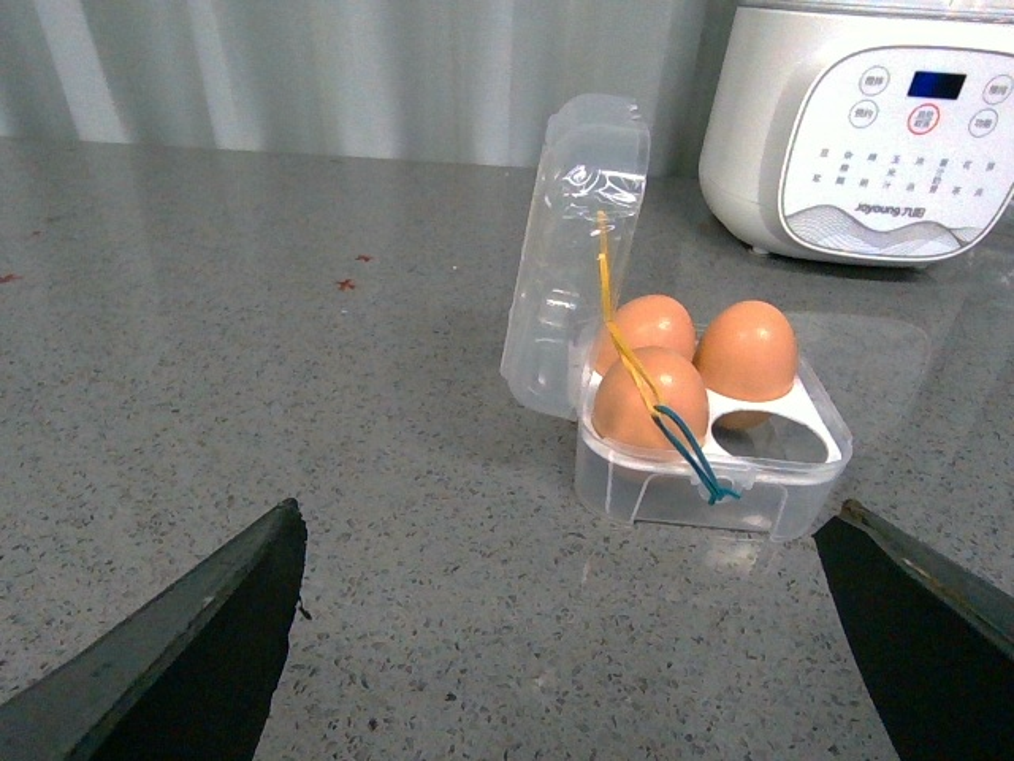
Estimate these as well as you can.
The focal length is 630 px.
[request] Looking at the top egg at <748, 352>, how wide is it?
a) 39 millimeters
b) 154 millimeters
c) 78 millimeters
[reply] a)
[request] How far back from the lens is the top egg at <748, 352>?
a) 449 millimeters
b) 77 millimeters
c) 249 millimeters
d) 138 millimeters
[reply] c)
